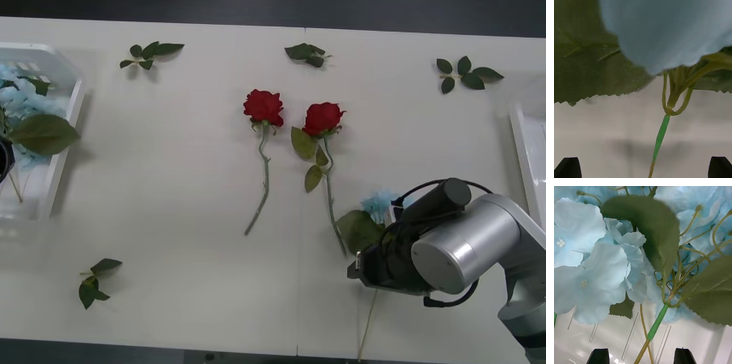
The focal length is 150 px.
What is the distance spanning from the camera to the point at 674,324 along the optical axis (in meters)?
0.200

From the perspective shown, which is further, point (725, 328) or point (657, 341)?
point (657, 341)

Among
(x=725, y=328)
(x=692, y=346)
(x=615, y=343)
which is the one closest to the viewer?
(x=725, y=328)

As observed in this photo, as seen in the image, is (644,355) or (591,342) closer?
(644,355)

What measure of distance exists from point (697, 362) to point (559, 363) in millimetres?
193

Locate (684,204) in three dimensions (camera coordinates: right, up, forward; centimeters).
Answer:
(3.6, 6.2, 13.0)

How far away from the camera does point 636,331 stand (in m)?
0.213

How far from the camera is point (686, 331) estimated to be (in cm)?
19.3

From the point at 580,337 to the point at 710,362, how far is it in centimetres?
19.6

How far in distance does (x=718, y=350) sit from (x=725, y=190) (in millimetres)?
156

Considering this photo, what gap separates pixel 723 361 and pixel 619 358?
14.0 centimetres

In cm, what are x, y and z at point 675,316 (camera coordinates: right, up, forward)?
(4.6, -5.8, 20.0)

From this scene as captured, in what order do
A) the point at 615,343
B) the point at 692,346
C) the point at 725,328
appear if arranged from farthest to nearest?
the point at 615,343 > the point at 692,346 > the point at 725,328

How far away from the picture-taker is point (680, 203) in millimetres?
130

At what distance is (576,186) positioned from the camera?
16.8cm

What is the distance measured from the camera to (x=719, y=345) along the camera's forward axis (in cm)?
15.6

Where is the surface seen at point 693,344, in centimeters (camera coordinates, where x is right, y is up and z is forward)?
(6.7, -9.2, 18.7)

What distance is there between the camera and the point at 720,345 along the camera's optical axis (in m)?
0.155

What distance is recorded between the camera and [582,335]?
236 mm

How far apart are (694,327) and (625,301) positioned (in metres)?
0.104

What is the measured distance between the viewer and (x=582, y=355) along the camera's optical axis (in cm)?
22.7

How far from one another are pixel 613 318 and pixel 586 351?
70mm

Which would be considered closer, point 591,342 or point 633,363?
point 633,363
